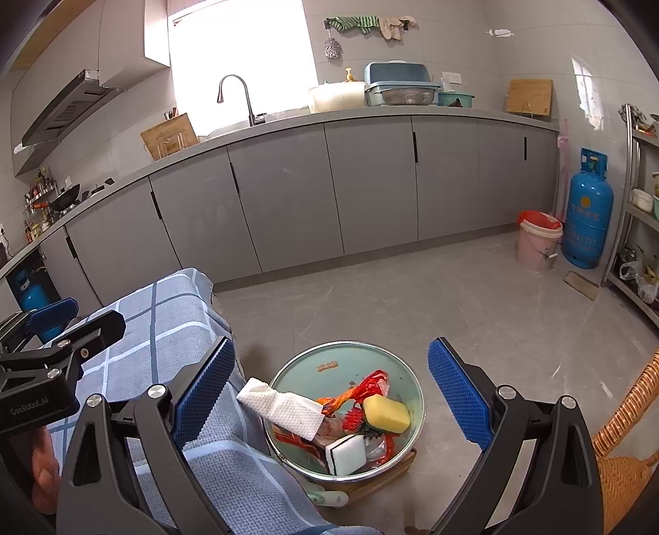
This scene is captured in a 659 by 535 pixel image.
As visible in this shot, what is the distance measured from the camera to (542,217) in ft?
3.159

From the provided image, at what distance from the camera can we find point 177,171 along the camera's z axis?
94.0 centimetres

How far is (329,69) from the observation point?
123.0cm

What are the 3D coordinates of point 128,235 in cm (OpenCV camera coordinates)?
(-107.2, -18.5, 103.0)

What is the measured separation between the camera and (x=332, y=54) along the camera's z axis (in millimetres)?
1150

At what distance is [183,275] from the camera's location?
49.0 cm

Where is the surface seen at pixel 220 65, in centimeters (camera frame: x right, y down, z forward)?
(-69.9, -130.5, 110.2)

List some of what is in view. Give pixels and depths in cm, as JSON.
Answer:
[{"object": "crumpled paper towel", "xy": [284, 405], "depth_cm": 27.7}, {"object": "green bin", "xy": [288, 370], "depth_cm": 36.3}, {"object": "yellow sponge", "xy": [387, 413], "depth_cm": 31.1}, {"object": "white-and-black sponge block", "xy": [345, 452], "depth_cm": 29.1}]

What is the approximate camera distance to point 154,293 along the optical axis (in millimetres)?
424

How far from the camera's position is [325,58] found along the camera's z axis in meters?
1.185

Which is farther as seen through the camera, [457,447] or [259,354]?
[259,354]

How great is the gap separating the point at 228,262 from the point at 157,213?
458mm

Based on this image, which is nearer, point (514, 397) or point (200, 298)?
point (514, 397)

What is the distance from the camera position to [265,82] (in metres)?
1.224

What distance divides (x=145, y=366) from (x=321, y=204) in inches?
39.05

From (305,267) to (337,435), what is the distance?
1.004 metres

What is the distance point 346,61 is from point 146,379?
179.4 cm

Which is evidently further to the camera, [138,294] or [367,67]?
[367,67]
